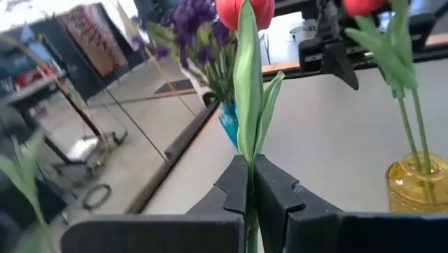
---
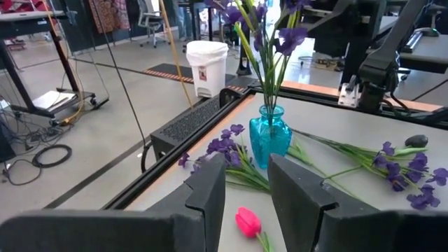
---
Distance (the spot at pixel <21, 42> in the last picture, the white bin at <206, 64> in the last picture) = 405.2 cm
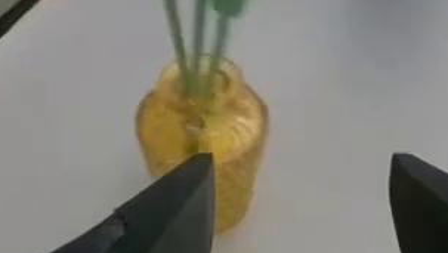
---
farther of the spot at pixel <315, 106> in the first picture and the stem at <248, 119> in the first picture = the spot at pixel <315, 106> in the first picture
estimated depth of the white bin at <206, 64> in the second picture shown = 244.8 cm
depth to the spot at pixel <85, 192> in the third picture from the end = 222.7 cm
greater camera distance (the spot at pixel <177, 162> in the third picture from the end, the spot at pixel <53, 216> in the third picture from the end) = the spot at pixel <53, 216> in the third picture from the end
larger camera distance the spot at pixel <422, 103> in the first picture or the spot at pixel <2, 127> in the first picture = the spot at pixel <2, 127> in the first picture
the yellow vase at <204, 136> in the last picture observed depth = 24.3 cm
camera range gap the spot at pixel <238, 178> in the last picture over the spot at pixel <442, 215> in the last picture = 18.1 cm
